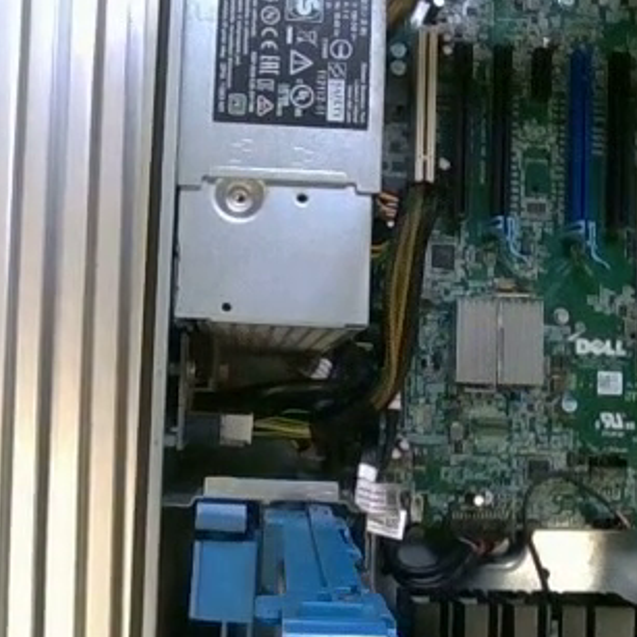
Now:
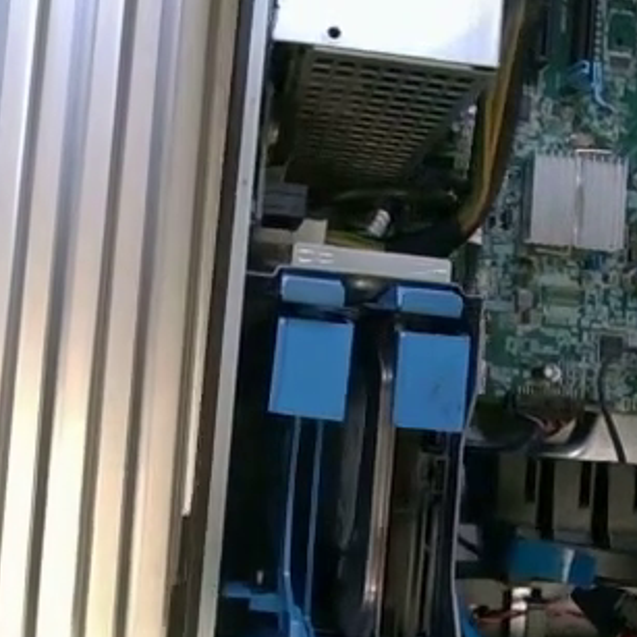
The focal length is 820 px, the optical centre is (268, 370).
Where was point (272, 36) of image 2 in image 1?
[174, 314]
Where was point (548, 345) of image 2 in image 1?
[480, 472]
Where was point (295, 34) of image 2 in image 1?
[193, 311]
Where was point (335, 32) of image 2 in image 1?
[227, 306]
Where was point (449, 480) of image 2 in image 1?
out of view
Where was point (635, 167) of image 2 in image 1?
[555, 304]
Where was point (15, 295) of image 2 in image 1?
[7, 448]
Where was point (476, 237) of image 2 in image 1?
[393, 405]
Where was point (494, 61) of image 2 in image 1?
[363, 319]
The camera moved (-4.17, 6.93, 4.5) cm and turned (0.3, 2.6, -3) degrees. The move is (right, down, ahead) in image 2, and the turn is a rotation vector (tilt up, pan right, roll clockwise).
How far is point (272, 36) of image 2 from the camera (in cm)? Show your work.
Same point in image 1: (174, 314)
Lens distortion: small
Without the rotation = (174, 314) rotated by (-0.3, -2.6, 3) degrees = (139, 312)
Disparity in y = 312 - 36 = 276 px
Pixels from centre = 312 - 370 = -58 px
Depth = (focal length · move down - pixels from centre · move ahead) / disparity = (820 · 6.93 - (-58) · 4.5) / 276 = (5682.6 - (-261)) / 276 = 5943.6 / 276 = 21.5 cm
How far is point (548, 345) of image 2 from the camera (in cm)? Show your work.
Same point in image 1: (480, 472)
Lens distortion: small
Without the rotation = (480, 472) rotated by (-0.3, -2.6, 3) degrees = (435, 485)
Disparity in y = 485 - 345 = 140 px
Pixels from centre = 485 - 370 = 115 px
Depth = (focal length · move down - pixels from centre · move ahead) / disparity = (820 · 6.93 - 115 · 4.5) / 140 = (5682.6 - 517.5) / 140 = 5165.1 / 140 = 36.9 cm
